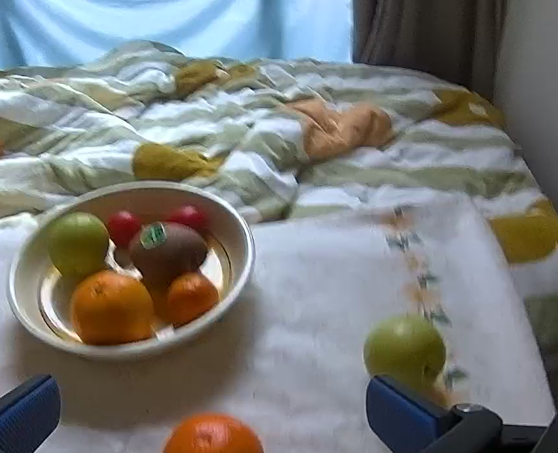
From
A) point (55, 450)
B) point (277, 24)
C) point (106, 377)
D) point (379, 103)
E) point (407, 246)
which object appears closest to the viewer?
point (55, 450)

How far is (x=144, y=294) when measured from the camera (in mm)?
315

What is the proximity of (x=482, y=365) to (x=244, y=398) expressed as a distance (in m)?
0.173

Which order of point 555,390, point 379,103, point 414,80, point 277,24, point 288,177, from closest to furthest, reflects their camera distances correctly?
1. point 555,390
2. point 288,177
3. point 379,103
4. point 414,80
5. point 277,24

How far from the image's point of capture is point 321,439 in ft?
0.920

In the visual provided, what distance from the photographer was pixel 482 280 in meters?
0.385

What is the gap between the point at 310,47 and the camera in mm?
1541

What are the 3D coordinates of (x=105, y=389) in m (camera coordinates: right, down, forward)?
(-0.116, 0.110, 0.300)

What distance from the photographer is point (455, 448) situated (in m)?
0.075

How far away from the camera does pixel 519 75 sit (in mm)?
1141

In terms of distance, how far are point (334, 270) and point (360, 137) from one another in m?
0.593

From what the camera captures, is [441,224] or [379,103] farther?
[379,103]

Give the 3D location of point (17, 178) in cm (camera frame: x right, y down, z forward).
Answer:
(-46.4, -9.5, 78.0)

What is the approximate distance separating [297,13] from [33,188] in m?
1.059

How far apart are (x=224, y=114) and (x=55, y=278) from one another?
2.369 ft

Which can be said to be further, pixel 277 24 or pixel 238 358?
pixel 277 24

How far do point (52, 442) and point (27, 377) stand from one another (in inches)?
2.42

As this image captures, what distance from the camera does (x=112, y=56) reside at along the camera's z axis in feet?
4.147

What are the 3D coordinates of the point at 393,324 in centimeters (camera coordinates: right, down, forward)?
(7.4, 6.1, 30.1)

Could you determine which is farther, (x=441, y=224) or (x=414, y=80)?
(x=414, y=80)

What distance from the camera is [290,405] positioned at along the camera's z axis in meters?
0.299

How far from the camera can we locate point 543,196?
76.2 centimetres

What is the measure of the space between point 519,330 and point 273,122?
2.131ft
